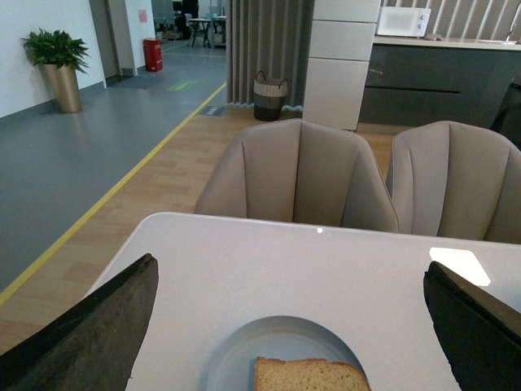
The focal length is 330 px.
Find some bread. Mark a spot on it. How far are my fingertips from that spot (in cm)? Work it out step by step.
Where the fingertips would meet: pixel (288, 268), depth ≈ 10.2 cm
Bread: pixel (310, 376), depth ≈ 39.6 cm
Forward = object depth - fingertip depth = 39.6 - 10.2 = 29.4 cm
Right of the fingertips ≈ 5.3 cm
Down from the fingertips ≈ 19.5 cm
Total distance = √(forward² + right² + down²) = √(29.4² + 5.3² + 19.5²) = 35.7 cm
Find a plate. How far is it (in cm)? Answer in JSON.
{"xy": [244, 354], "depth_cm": 44.9}
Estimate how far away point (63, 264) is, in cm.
155.0
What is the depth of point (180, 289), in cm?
56.8
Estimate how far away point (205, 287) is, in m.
0.572
